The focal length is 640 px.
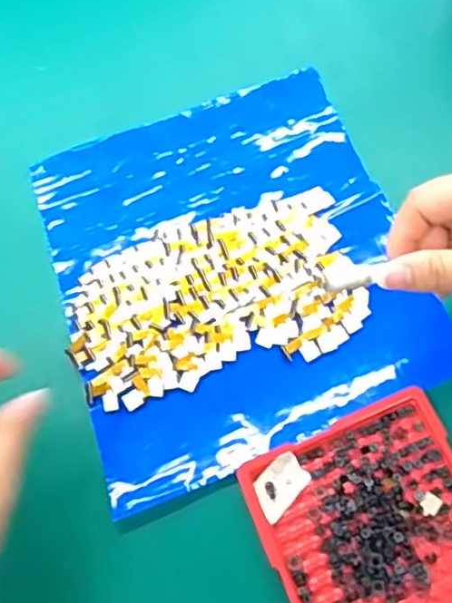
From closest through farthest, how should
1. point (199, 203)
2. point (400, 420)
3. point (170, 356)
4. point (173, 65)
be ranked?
point (400, 420)
point (170, 356)
point (199, 203)
point (173, 65)

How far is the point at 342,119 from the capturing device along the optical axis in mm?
397

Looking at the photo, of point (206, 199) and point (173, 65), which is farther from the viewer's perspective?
point (173, 65)

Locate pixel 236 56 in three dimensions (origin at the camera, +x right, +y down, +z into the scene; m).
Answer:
(0.007, -0.164, 0.426)

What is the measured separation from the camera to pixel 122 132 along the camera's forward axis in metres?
0.419

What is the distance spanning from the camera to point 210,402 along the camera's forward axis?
33.8 cm

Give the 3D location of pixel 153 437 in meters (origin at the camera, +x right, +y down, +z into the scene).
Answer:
(-0.036, 0.069, 0.335)

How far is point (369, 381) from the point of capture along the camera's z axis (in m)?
0.326

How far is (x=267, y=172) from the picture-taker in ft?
1.280

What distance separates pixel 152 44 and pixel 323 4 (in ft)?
0.402

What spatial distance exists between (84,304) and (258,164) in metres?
0.132

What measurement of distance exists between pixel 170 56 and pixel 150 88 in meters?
0.029

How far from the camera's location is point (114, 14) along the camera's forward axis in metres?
0.463

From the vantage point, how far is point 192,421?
0.335 m

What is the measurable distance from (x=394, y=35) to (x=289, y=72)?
78 mm

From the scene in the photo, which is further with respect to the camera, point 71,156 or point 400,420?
point 71,156

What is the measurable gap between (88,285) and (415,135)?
217 mm

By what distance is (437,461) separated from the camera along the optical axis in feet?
0.997

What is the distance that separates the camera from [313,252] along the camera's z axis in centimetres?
36.2

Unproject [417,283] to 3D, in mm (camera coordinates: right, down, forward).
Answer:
(84, -8, 272)

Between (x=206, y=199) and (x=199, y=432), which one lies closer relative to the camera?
(x=199, y=432)

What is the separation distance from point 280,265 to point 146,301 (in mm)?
78

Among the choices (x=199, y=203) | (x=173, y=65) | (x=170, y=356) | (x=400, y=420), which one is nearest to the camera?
(x=400, y=420)
